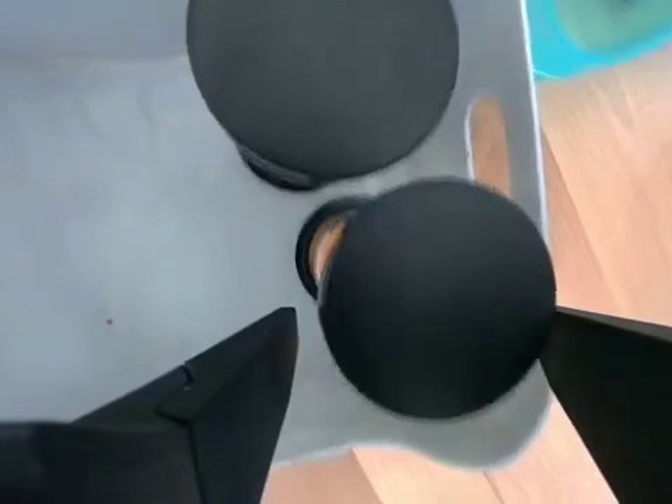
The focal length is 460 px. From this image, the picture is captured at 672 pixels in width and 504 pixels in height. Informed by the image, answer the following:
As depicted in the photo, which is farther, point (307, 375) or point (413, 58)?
point (307, 375)

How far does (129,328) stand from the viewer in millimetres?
175

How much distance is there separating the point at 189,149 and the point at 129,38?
0.137ft

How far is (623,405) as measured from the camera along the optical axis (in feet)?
0.23

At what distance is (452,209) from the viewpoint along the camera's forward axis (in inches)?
3.24

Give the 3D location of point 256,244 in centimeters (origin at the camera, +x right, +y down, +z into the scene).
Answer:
(-3.0, -0.3, 17.9)

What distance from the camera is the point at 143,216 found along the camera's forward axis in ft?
0.56

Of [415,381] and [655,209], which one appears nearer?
[415,381]

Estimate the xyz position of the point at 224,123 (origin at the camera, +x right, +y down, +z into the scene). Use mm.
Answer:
(-18, -20, 74)

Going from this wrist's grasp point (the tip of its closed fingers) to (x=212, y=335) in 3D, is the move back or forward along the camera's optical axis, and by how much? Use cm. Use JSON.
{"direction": "forward", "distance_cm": 7.2}

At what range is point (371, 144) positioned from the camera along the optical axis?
78mm

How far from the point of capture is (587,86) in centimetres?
19.5

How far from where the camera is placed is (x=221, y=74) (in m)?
0.07

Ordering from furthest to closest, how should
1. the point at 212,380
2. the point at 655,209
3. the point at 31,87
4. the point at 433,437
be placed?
the point at 655,209 → the point at 31,87 → the point at 433,437 → the point at 212,380

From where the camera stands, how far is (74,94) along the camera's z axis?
0.541ft

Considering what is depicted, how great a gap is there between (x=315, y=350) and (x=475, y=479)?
9.9 centimetres

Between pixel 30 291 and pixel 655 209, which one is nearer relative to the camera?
pixel 30 291

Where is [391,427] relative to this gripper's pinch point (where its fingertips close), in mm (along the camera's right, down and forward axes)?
(-3, 37, 35)

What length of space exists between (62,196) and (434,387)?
0.487ft

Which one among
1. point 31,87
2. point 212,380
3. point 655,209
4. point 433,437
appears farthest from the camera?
point 655,209

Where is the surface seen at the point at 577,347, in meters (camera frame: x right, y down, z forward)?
(0.047, 0.019, 0.084)

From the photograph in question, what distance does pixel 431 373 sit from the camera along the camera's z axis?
3.23 inches

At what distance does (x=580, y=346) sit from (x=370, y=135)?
0.185 ft

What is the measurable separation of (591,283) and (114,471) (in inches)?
8.36

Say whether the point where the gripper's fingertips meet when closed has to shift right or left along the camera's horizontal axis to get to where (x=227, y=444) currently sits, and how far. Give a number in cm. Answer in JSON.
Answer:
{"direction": "left", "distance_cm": 3.7}

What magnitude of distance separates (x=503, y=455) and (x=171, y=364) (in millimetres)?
124

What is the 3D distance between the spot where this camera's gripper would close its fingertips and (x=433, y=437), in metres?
0.04
